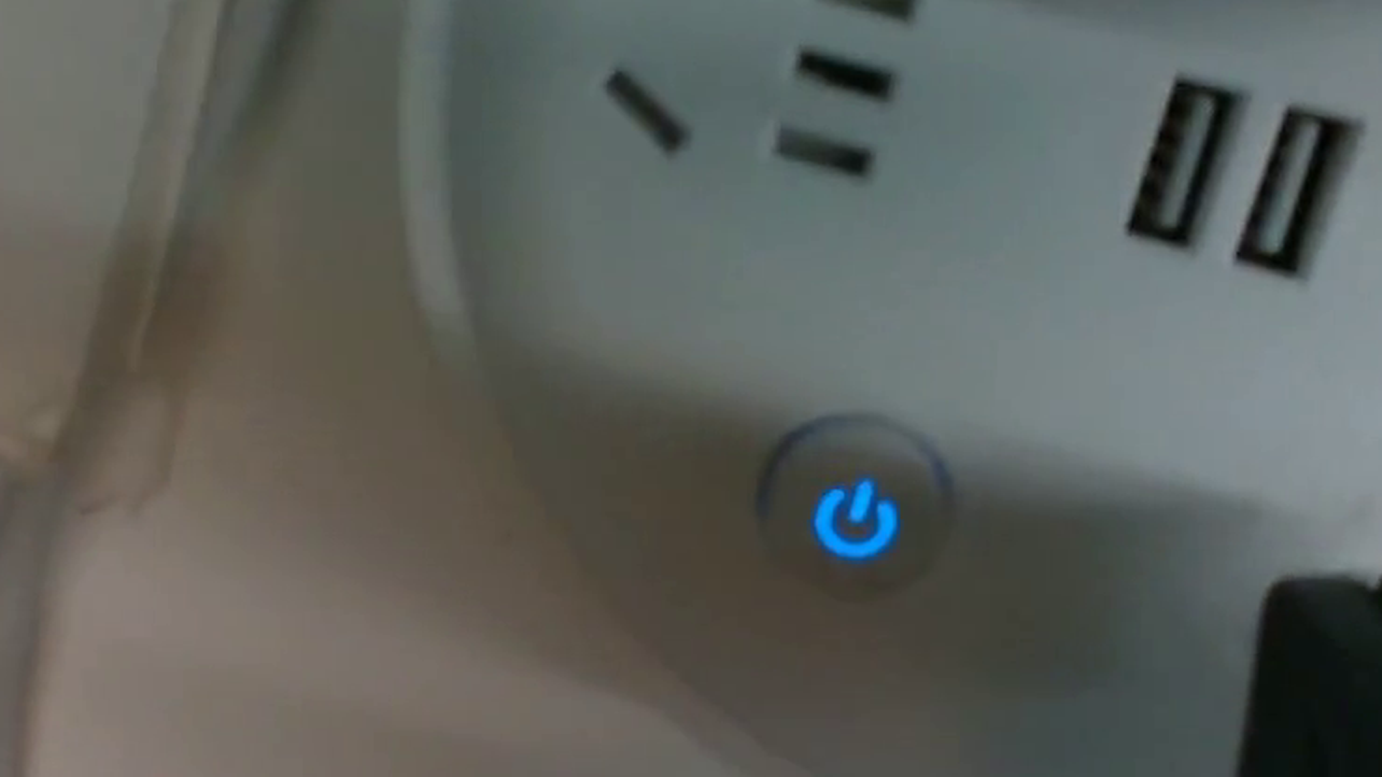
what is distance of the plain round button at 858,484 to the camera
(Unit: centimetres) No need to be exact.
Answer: 13 cm
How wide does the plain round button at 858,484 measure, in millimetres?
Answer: 16 mm
